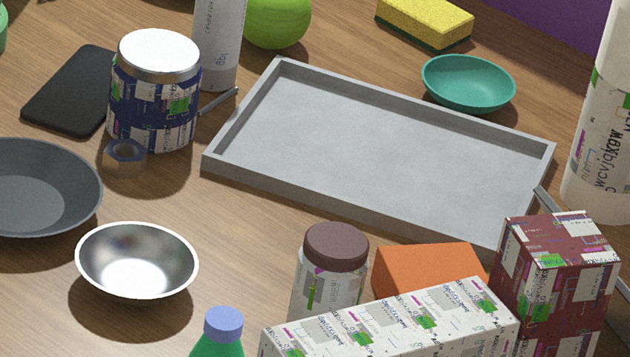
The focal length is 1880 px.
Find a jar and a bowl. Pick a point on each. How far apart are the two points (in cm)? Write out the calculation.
Jar: pixel (154, 90), depth ≈ 182.2 cm
Bowl: pixel (467, 83), depth ≈ 206.3 cm
Offset across the image ≈ 32.3 cm
Depth offset = 206.3 − 182.2 = 24.1 cm
Straight-line distance = √(offset across the image² + depth offset²) = √(32.3² + 24.1²) = 40.3 cm
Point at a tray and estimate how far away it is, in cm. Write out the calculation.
Location: (380, 157)
Opposite edges: (236, 109), (530, 206)
Span in pixels = √((530 − 236)² + (206 − 109)²) = 310 px
Actual span ≈ 31.6 cm
Distance from the camera = focal length × actual span ÷ span in pixels = 1880 × 31.6 ÷ 310 = 191.6 cm
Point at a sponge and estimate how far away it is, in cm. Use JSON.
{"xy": [426, 22], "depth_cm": 210.4}
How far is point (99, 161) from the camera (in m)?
1.847
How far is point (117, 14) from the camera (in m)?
2.078
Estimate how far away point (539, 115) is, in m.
2.040
